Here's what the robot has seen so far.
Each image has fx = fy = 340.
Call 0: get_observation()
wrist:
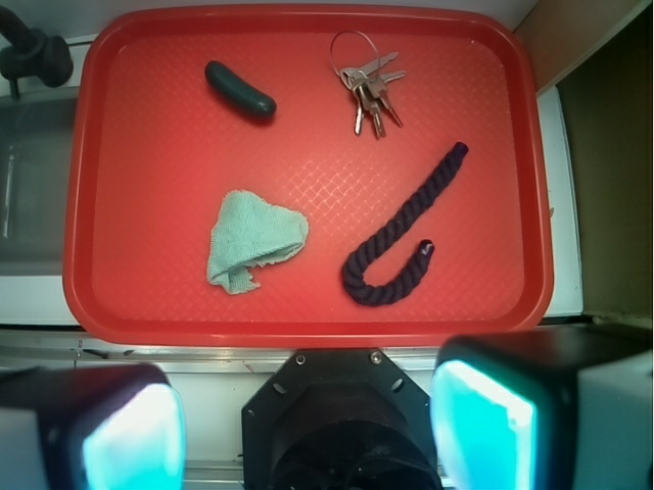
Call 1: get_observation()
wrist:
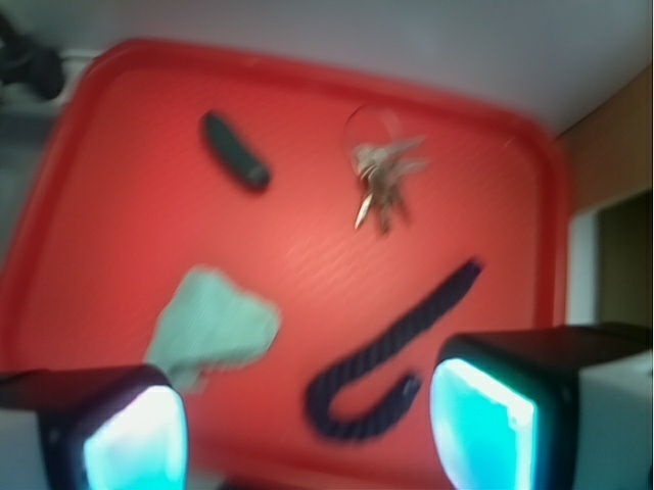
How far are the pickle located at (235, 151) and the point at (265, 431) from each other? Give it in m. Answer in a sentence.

My estimate is 0.218 metres.

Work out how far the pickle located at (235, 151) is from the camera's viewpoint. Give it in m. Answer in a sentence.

The depth is 0.276 metres.

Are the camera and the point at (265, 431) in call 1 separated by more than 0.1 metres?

Yep.

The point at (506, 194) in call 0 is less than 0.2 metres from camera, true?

Nope.

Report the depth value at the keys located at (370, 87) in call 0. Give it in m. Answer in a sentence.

The keys located at (370, 87) in call 0 sits about 0.311 metres away.

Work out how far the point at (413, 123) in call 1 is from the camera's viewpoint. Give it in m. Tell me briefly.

0.297 metres or so.

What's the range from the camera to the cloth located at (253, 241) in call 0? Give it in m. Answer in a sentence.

I'd say 0.284 metres.

